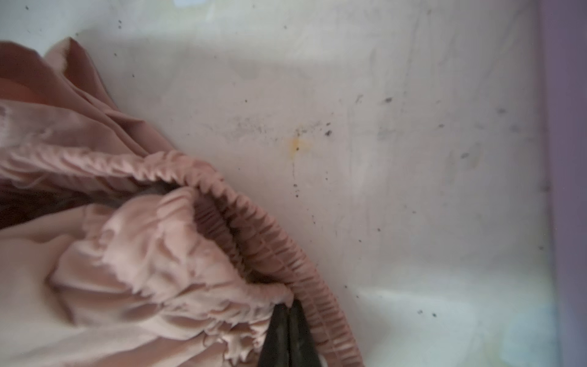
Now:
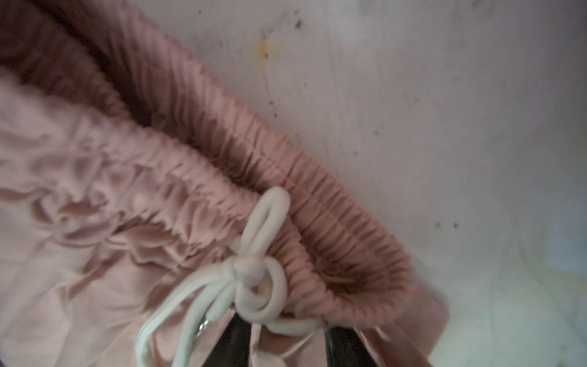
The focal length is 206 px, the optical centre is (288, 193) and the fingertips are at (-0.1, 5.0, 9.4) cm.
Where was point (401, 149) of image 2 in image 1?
[397, 246]
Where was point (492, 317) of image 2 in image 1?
out of view
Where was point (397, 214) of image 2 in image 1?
[387, 297]
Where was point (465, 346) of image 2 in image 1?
out of view
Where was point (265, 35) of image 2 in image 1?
[299, 133]
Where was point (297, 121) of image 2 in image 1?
[315, 205]
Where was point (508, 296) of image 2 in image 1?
out of view
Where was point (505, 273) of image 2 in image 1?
[467, 360]
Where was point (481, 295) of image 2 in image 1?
out of view
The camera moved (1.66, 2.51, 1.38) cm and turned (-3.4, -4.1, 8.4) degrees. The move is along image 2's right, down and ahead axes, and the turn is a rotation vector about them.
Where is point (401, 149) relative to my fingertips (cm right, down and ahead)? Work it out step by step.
Match in image 1: (397, 246)
Lens distortion: small, but non-square pixels can throw off triangulation
Depth by eye ≈ 7.8 cm
Right of the camera = (x − centre x) × depth ÷ focal length = (401 − 288) × 7.8 ÷ 206 = 4.3 cm
Down from the camera = (y − centre y) × depth ÷ focal length = (149 − 193) × 7.8 ÷ 206 = -1.7 cm
From the fingertips = (right, down, depth) − fingertips = (4.3, -1.7, 7.8) − (-0.1, 5.0, 9.4) = (4.4, -6.7, -1.6) cm
Is that point where the fingertips would close? no
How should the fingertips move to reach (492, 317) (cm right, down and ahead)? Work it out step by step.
Match in image 1: out of view, so can't triangulate
Depth by eye ≈ 8.5 cm
Right of the camera ≈ 8.5 cm
Down from the camera ≈ 4.8 cm
From the fingertips = (right, down, depth) − fingertips = (8.5, 4.8, 8.5) − (-0.1, 5.0, 9.4) = (8.6, -0.2, -0.9) cm
Is that point where the fingertips would close? no
